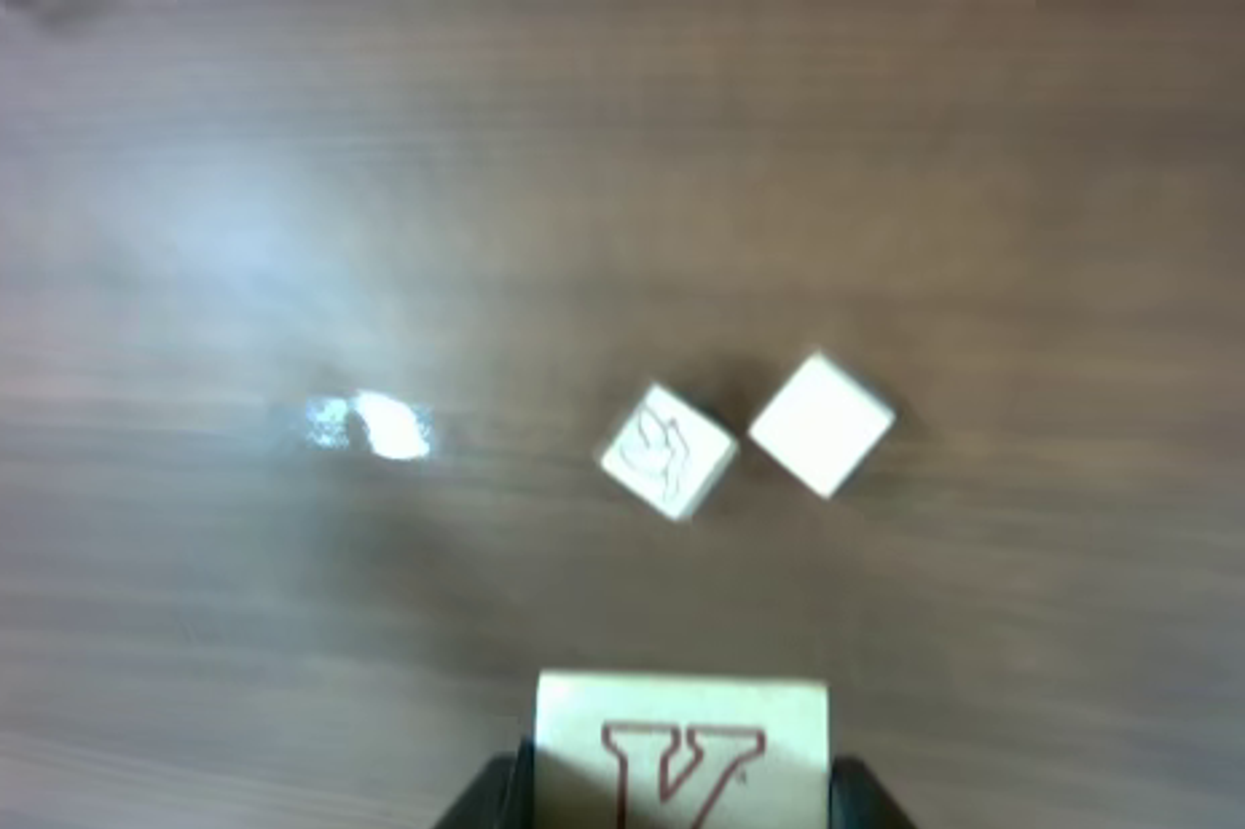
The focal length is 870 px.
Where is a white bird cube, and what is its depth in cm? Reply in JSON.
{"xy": [666, 460], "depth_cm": 26.6}
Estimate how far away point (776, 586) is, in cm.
29.0
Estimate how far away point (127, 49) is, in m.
0.332
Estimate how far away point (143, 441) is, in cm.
32.8
